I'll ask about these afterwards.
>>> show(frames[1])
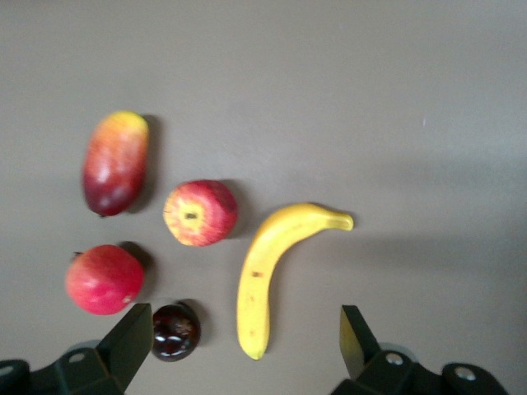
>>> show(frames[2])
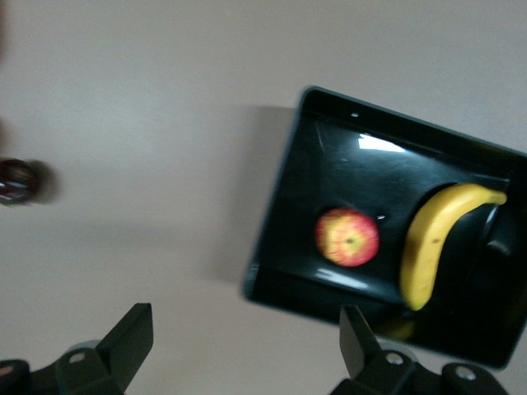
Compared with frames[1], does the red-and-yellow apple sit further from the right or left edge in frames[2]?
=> left
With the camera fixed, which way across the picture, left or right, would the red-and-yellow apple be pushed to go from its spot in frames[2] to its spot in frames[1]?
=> left
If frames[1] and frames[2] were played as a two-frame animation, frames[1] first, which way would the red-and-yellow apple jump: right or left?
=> right
